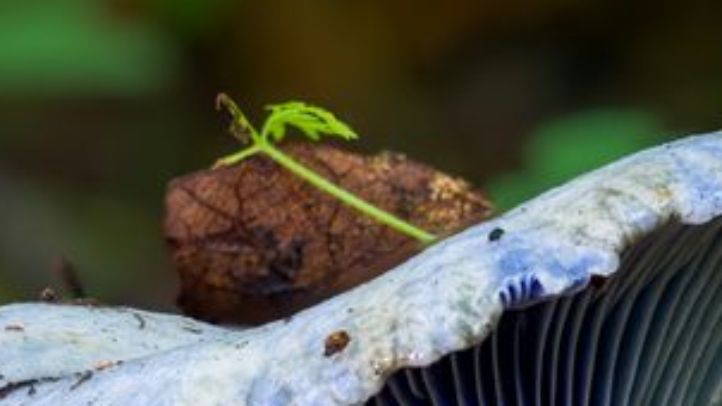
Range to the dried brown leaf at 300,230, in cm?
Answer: 29.5 cm
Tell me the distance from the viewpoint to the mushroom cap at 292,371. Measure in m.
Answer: 0.220 m
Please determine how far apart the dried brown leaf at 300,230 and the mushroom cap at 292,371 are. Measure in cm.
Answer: 7.7 cm
